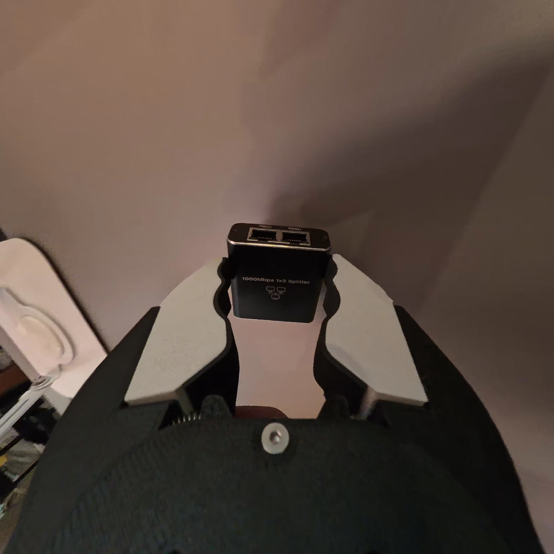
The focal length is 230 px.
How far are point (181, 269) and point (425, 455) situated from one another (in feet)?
0.615

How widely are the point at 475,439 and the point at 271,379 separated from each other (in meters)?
0.186

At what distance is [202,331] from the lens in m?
0.079

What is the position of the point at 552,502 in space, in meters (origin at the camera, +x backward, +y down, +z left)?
(-0.191, 0.186, -0.227)

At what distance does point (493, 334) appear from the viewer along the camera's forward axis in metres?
0.148

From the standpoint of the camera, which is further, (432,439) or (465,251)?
(465,251)

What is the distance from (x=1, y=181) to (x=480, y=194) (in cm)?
36.0

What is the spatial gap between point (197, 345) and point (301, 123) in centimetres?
12.6

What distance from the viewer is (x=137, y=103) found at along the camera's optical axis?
0.481 feet

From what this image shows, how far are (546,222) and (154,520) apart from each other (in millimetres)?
188

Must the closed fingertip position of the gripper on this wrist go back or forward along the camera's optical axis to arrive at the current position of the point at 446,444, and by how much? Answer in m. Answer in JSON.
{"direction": "back", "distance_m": 0.091}

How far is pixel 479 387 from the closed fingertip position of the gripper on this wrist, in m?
0.172

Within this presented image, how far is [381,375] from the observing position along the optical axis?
0.065 m

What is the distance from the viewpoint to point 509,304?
0.138 m

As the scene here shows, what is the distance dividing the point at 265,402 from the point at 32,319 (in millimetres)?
285

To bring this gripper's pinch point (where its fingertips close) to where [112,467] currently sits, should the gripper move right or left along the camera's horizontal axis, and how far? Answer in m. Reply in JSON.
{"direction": "left", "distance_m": 0.032}

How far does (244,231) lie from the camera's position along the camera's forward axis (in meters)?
0.122

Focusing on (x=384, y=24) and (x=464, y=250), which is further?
(x=464, y=250)

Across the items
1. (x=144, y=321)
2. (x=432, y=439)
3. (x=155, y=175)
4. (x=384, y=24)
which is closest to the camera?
(x=432, y=439)

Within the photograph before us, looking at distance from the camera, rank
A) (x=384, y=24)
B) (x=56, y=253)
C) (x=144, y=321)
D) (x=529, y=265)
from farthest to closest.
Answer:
(x=56, y=253)
(x=529, y=265)
(x=384, y=24)
(x=144, y=321)

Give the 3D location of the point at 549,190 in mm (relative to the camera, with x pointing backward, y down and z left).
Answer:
(-112, -42, -131)

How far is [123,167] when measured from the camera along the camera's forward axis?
0.551 feet

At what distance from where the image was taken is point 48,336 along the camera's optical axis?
277 millimetres

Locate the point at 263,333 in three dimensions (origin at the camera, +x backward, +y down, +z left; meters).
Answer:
(-0.199, 0.048, 0.011)

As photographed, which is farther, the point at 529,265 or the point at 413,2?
the point at 529,265

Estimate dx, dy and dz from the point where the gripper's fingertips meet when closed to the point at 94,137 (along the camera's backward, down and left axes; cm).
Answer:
(-2.2, -8.8, 12.9)

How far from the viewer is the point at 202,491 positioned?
4.2 cm
